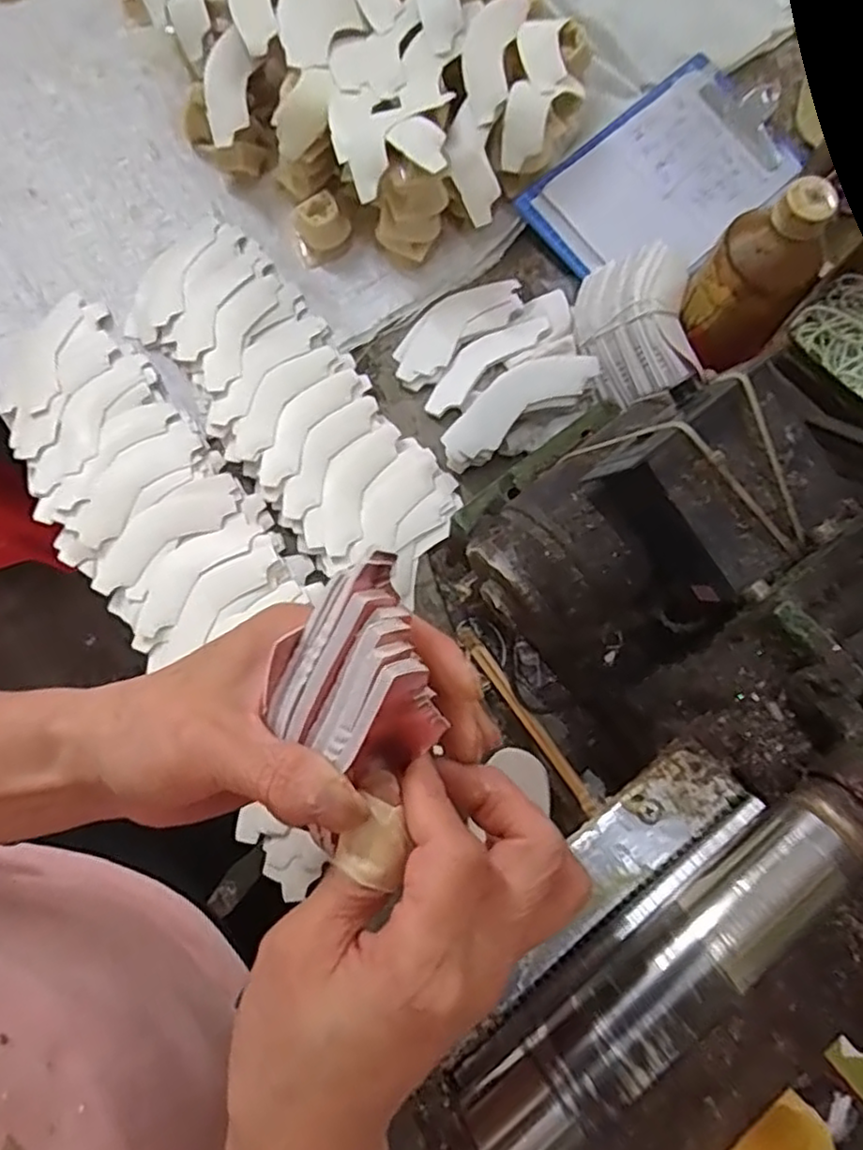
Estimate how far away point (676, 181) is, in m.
0.58
